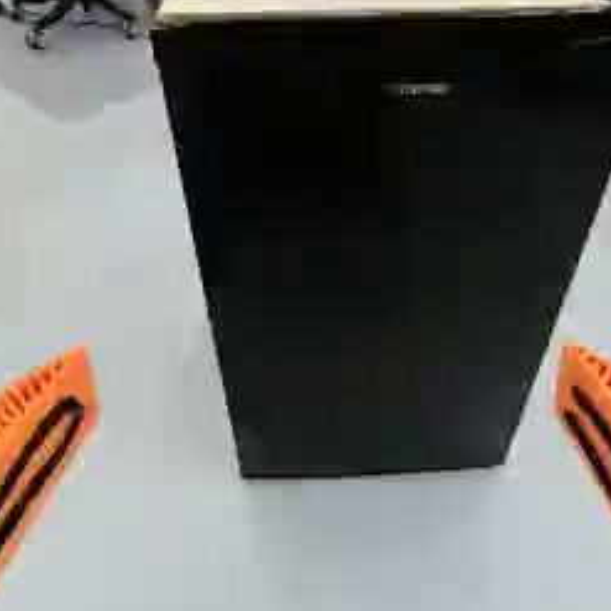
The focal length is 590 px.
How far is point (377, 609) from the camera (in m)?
0.85
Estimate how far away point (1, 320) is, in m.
1.30
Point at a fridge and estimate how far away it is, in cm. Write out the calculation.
Location: (401, 233)
Endpoints: (183, 195), (604, 190)
Apparent span = sqrt((604 - 183)^2 + (195 - 190)^2) = 421 px
True span: about 45.2 cm
Depth = focal length * true span / apparent span = 590 * 45.2 / 421 = 63.3 cm
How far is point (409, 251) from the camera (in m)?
0.68
